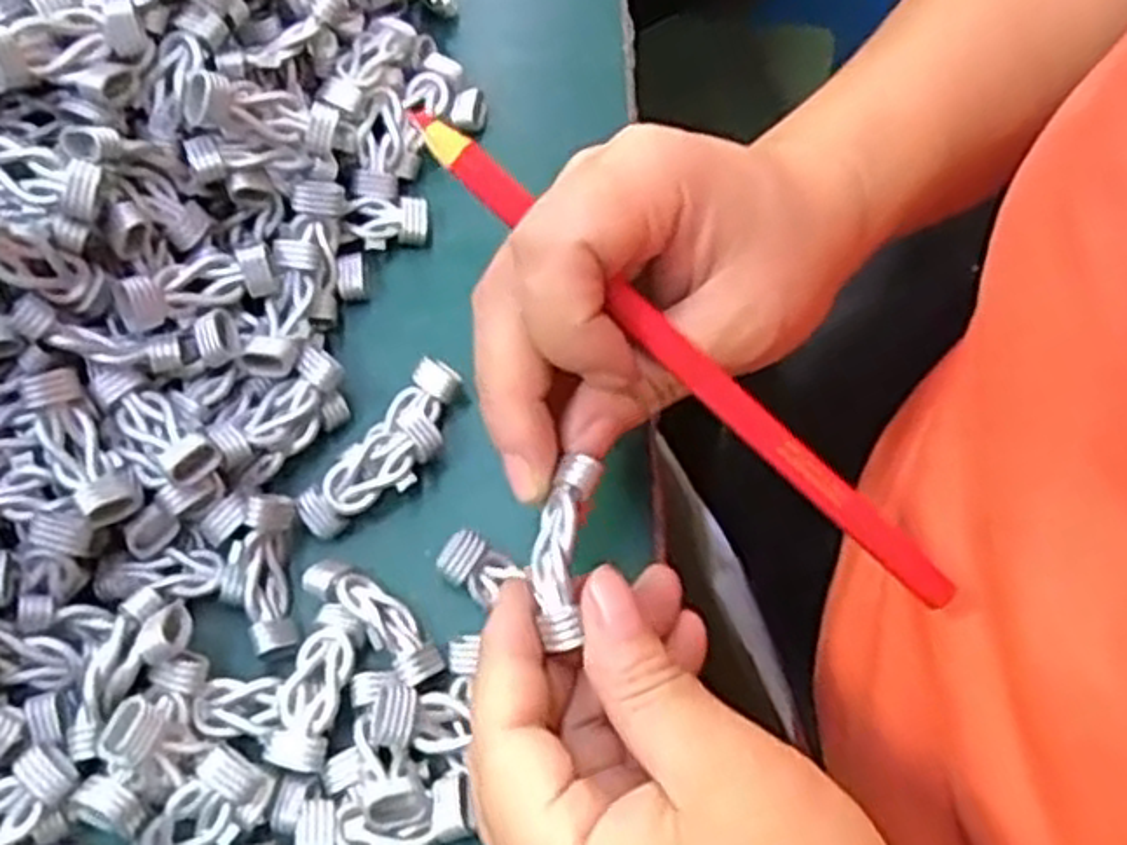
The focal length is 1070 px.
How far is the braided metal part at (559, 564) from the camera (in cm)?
24.9
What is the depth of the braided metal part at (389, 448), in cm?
31.5
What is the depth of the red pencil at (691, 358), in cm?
25.3
